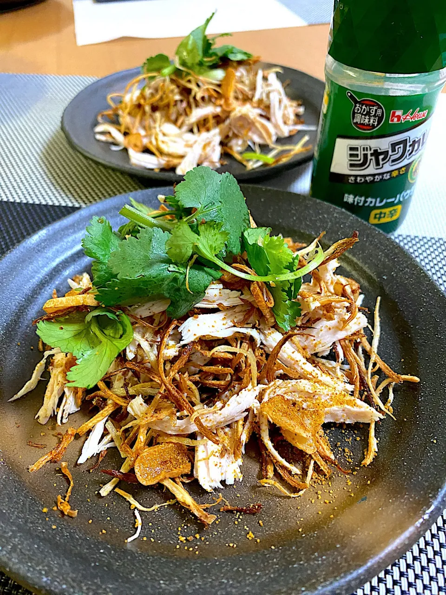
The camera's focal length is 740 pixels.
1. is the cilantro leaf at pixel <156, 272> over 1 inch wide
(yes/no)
Yes.
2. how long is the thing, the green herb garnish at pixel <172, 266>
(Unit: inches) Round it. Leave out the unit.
5
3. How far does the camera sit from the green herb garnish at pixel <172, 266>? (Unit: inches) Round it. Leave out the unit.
11
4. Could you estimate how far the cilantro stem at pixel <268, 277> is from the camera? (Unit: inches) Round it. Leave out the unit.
11
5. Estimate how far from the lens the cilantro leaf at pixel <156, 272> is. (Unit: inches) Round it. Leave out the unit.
11
